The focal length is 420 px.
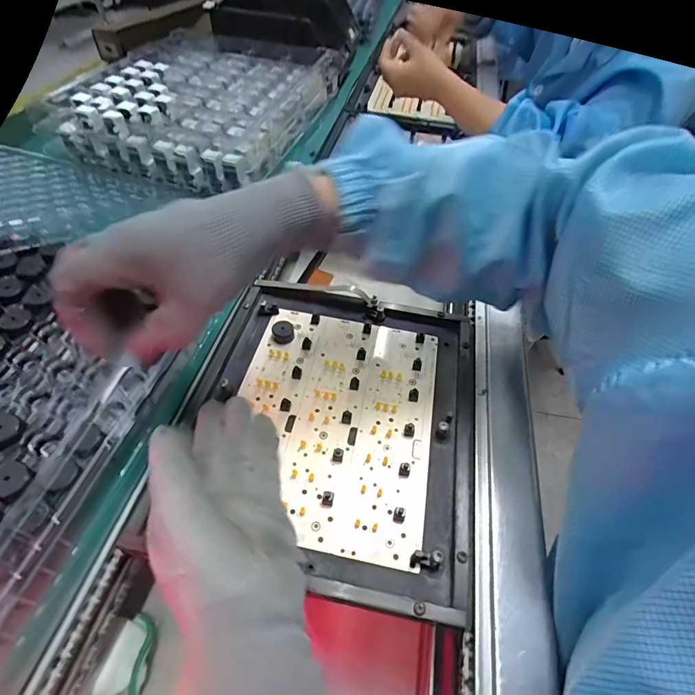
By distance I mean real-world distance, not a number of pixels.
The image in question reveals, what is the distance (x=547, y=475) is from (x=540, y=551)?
893 mm

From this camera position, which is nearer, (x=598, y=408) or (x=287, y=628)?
(x=287, y=628)

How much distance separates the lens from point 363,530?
11.74 inches

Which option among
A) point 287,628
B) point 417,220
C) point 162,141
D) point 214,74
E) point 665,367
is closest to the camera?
point 287,628

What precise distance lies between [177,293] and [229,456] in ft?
0.361

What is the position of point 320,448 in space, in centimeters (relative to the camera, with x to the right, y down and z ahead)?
(-2.2, 8.2, 33.5)

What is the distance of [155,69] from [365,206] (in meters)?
0.544

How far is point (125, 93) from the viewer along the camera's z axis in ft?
1.764

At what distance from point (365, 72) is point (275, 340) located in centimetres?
67.6

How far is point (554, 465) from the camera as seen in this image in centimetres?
108.5

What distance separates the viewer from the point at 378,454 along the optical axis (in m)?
0.335

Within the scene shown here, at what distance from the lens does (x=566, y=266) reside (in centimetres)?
26.9

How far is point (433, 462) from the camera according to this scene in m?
0.336

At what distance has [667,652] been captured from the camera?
17.6 cm

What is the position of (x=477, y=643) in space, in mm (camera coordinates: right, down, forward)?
(82, 186, 261)

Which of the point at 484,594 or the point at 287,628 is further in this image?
the point at 484,594

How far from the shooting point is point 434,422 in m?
0.357

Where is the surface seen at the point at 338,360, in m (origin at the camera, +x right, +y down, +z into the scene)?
(-0.008, 0.012, 0.388)

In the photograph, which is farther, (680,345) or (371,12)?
(371,12)

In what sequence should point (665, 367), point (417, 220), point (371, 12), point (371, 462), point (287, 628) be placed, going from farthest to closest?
point (371, 12)
point (371, 462)
point (417, 220)
point (665, 367)
point (287, 628)

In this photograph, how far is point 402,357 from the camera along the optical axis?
15.71 inches

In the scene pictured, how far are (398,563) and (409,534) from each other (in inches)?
0.81

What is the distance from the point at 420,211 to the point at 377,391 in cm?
17.1
